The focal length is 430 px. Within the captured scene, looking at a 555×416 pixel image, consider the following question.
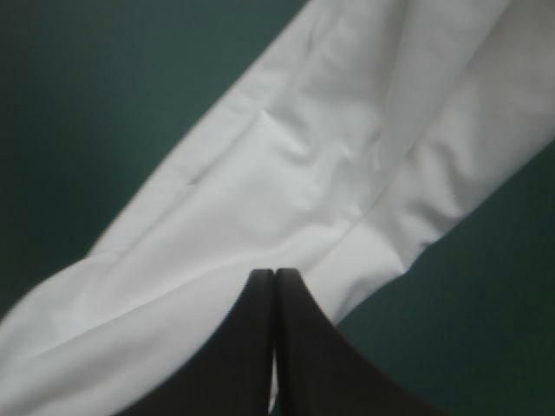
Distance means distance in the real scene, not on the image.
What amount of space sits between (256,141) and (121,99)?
7.9 cm

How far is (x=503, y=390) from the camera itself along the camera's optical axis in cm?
24.6

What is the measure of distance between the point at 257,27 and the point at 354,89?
0.220 feet

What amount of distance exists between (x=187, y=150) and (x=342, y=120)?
0.289 feet

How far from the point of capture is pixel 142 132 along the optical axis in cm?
24.1

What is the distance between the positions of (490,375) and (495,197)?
0.10 metres

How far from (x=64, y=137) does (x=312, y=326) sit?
203 millimetres

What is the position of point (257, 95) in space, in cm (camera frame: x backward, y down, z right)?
(-24.7, -5.3, -1.0)

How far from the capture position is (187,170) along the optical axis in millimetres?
239

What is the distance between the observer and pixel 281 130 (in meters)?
0.24

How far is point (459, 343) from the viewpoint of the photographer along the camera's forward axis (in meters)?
0.25

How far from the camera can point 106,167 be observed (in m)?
0.24

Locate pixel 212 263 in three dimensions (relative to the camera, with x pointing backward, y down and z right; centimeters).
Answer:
(-23.0, 4.2, -3.3)

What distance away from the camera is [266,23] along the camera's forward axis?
0.819 ft

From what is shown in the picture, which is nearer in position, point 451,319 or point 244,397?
point 244,397

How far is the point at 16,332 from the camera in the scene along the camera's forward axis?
22.2cm

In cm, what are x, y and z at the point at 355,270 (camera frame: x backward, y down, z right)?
(-23.4, 4.6, 4.5)

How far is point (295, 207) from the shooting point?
0.23 m

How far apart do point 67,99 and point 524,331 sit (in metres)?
0.29

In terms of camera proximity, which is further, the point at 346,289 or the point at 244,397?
the point at 346,289
